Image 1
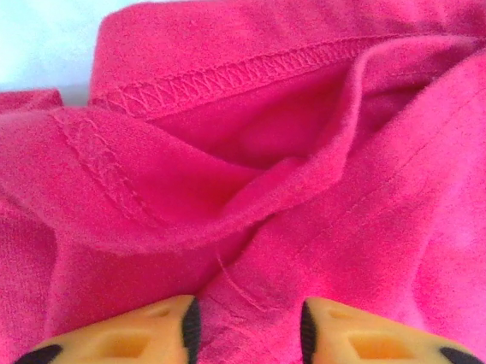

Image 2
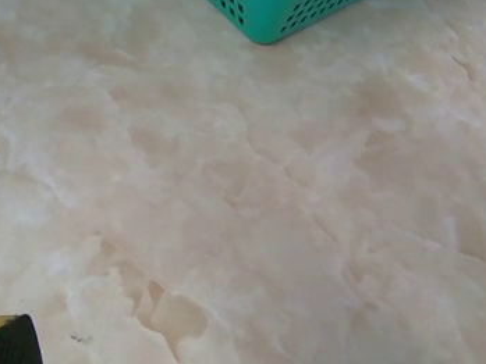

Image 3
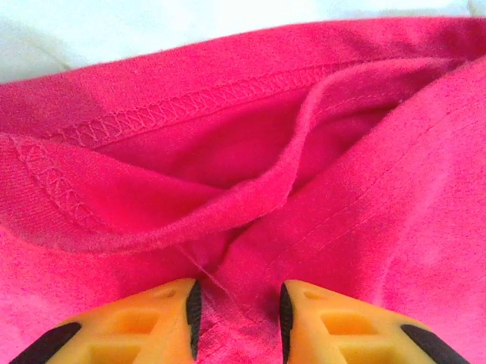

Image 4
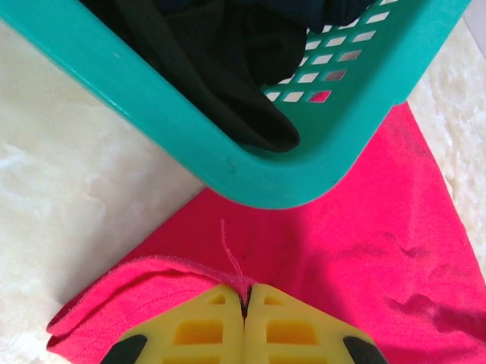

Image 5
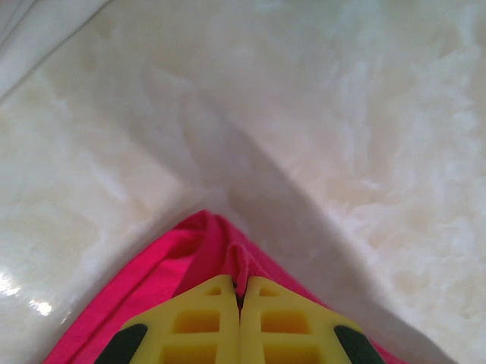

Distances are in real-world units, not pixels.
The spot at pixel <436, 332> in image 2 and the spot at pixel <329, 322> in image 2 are 6 centimetres apart.
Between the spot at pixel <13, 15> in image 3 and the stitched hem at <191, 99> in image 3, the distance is 5 centimetres.
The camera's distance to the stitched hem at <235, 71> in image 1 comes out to 9 centimetres.
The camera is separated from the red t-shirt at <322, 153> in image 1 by 9 centimetres.
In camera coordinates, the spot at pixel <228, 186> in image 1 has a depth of 9 centimetres.
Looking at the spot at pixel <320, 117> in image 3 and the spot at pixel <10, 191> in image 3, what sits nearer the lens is the spot at pixel <10, 191> in image 3.
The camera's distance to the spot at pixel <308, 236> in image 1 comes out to 9 centimetres.
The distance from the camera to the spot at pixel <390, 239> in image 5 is 19 centimetres.
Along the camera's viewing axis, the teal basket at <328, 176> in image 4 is 10 centimetres out.
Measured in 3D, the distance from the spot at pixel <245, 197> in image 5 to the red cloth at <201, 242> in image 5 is 3 centimetres.
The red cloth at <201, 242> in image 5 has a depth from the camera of 15 centimetres.
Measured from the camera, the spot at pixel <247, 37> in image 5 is 15 centimetres away.
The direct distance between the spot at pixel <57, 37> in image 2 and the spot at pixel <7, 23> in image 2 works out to 4 centimetres.
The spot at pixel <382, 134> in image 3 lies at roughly 10 centimetres from the camera.
